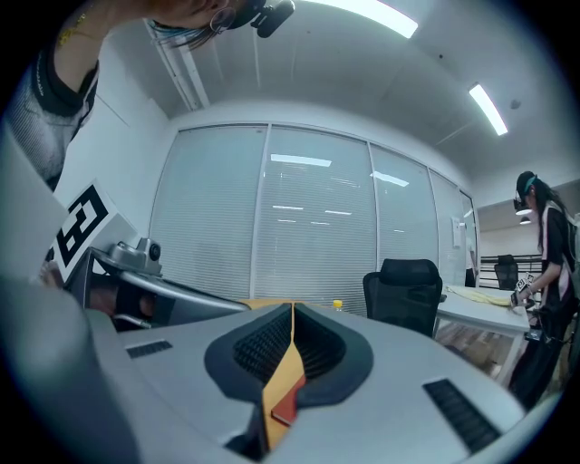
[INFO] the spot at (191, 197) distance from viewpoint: 104.0 cm
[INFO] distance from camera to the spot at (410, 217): 125.0 cm
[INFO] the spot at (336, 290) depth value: 108.5 cm
